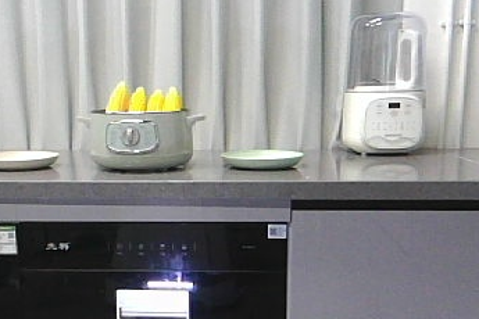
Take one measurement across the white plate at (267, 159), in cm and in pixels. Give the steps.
Actual size ~ 17.4 cm
Opposite edges: (224, 159), (300, 159)
Size in the image = 300 - 224 = 76 px
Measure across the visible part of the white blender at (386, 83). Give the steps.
Actual size ~ 20.9 cm
Opposite edges: (347, 83), (424, 83)
Size in the image = 424 - 347 = 77 px
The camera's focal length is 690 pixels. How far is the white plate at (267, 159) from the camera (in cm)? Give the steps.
Depth = focal length * actual size / size in the image = 690 * 17.4 / 76 = 158.0 cm
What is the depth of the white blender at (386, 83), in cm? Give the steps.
Depth = focal length * actual size / size in the image = 690 * 20.9 / 77 = 187.3 cm
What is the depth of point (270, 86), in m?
1.985
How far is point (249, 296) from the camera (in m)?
1.485
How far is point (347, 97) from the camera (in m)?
1.864
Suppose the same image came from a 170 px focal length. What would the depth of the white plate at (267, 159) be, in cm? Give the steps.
Depth = focal length * actual size / size in the image = 170 * 17.4 / 76 = 38.9 cm
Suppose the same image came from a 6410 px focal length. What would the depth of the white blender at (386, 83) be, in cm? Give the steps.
Depth = focal length * actual size / size in the image = 6410 * 20.9 / 77 = 1739.9 cm
